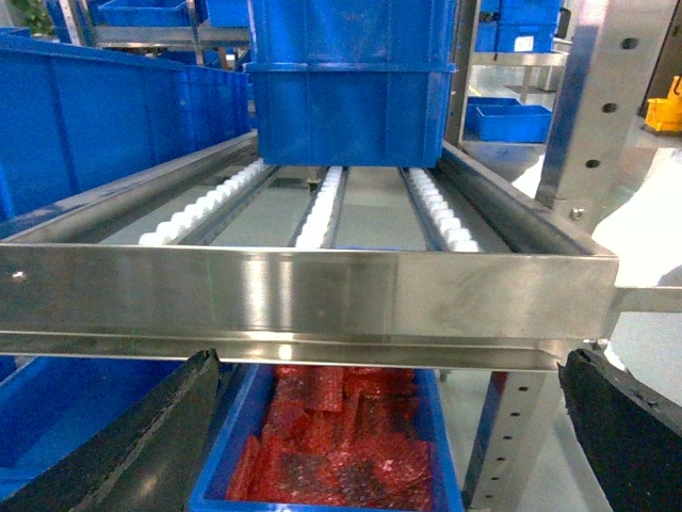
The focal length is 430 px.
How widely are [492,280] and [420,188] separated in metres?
0.36

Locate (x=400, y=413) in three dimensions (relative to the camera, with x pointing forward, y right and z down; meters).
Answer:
(0.856, 0.104, 0.297)

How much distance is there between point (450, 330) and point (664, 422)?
0.25 metres

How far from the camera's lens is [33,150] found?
417 mm

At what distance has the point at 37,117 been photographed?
0.42 m

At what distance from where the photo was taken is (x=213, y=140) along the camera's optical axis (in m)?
0.91

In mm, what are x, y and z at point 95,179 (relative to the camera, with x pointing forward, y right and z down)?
(518, -307, -104)

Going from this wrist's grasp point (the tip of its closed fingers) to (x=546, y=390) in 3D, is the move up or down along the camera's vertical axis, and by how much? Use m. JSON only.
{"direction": "down", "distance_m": 0.141}

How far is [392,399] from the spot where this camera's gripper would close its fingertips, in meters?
0.82

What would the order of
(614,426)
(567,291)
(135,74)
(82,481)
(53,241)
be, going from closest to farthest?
1. (82,481)
2. (614,426)
3. (567,291)
4. (53,241)
5. (135,74)

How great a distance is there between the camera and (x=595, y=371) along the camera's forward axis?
0.09 meters

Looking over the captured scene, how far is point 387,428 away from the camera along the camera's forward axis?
0.81 m

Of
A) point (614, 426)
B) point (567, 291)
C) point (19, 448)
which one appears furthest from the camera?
point (19, 448)

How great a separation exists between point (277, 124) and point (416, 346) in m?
0.55

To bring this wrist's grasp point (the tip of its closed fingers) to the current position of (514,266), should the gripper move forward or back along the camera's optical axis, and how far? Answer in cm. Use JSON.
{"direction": "forward", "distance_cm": 19.6}

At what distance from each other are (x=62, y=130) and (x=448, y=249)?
42.3 centimetres

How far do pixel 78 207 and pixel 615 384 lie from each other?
448mm

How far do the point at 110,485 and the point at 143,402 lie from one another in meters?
0.02

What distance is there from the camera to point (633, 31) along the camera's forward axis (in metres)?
0.33

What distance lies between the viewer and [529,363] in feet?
1.08

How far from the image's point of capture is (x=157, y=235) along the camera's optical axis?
16.06 inches

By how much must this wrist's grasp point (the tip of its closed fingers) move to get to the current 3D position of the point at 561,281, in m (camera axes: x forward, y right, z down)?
(0.199, 0.141, -0.012)

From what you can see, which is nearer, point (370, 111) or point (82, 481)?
point (82, 481)

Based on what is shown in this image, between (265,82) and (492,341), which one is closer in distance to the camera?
(492,341)

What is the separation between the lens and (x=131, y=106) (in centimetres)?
59.3

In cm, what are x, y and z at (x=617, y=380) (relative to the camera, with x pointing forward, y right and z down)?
(11.0, 7.0, 3.0)

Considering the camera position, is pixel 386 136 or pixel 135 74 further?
pixel 386 136
